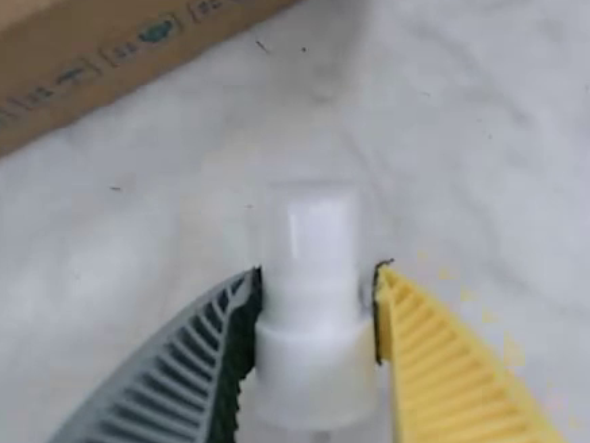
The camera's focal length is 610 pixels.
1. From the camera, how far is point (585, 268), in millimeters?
164 mm
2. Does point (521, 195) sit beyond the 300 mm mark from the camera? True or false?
false
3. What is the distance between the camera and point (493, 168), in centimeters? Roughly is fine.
17 cm
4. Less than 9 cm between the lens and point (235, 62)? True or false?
false
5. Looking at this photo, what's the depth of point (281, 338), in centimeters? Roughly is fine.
12 cm
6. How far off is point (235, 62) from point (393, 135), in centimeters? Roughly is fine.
5 cm
